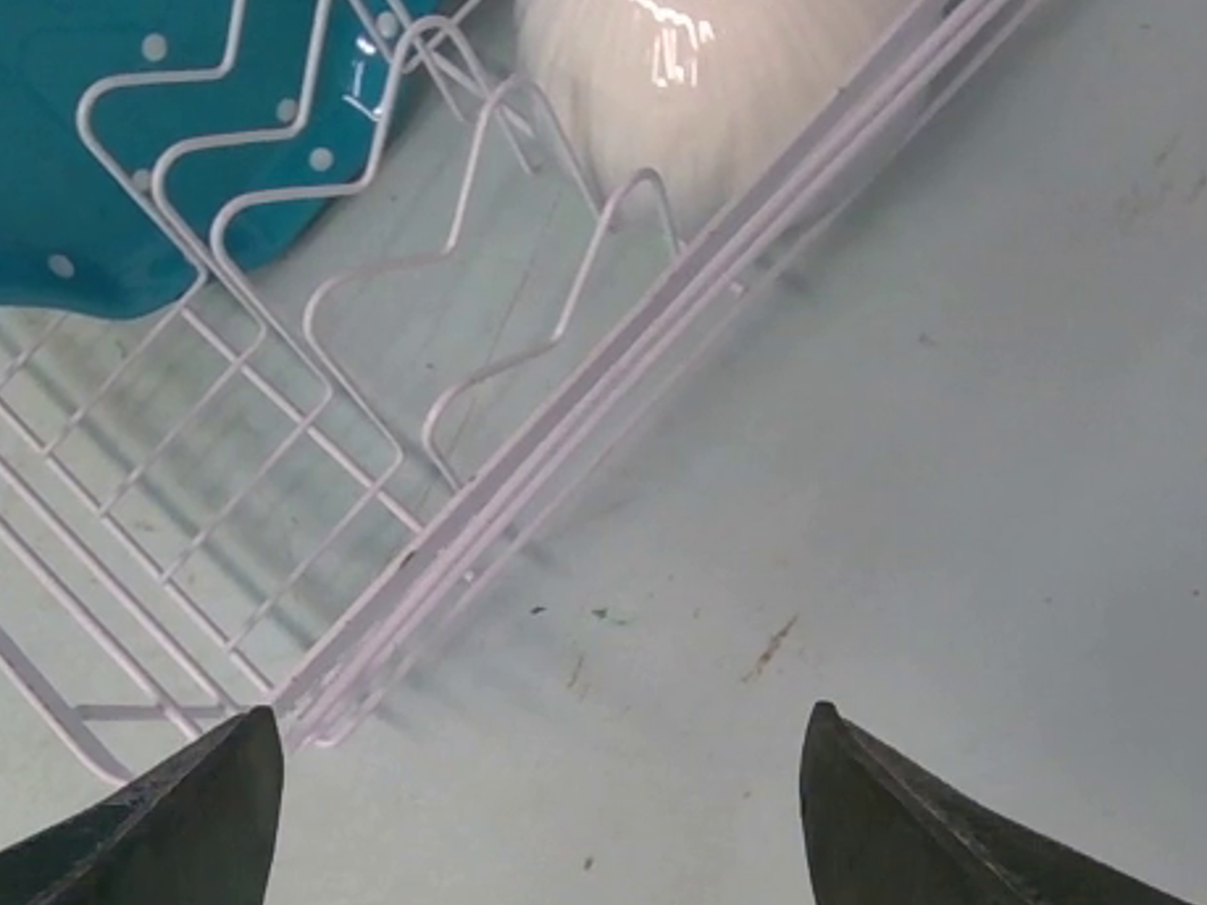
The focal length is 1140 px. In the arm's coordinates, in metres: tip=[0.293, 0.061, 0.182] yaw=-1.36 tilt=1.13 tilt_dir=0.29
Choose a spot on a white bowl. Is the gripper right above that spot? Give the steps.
White bowl: pixel (687, 59)
Going straight down, the gripper lands at: (646, 809)
Gap right in the picture ≈ 0.020 m
Gap up in the picture ≈ 0.175 m
Picture right, in the arm's axes = (cos(yaw), sin(yaw)) = (cos(-1.36), sin(-1.36)) = (0.209, -0.978)
Picture up, in the arm's axes = (-sin(yaw), cos(yaw)) = (0.978, 0.209)
Move = gap right * picture right + gap up * picture up = 0.020 * (0.209, -0.978) + 0.175 * (0.978, 0.209) = (0.175, 0.017) m
Target = tip + move = (0.293, 0.061) + (0.175, 0.017) = (0.468, 0.078) m
Distance to move = sqrt(0.175^2 + 0.017^2) = 0.176 m
Lined up (within 0.02 m)? 0.176 >= 0.02, so no
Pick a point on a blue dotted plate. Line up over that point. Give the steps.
Blue dotted plate: pixel (1, 140)
Going straight down, the gripper lands at: (646, 809)
Gap right in the picture ≈ -0.154 m
Gap up in the picture ≈ 0.165 m
Picture right, in the arm's axes = (cos(yaw), sin(yaw)) = (cos(-1.36), sin(-1.36)) = (0.209, -0.978)
Picture up, in the arm's axes = (-sin(yaw), cos(yaw)) = (0.978, 0.209)
Move = gap right * picture right + gap up * picture up = -0.154 * (0.209, -0.978) + 0.165 * (0.978, 0.209) = (0.129, 0.185) m
Target = tip + move = (0.293, 0.061) + (0.129, 0.185) = (0.422, 0.246) m
Distance to move = sqrt(0.129^2 + 0.185^2) = 0.226 m
Lined up before the move (within 0.02 m)? 0.226 >= 0.02, so no
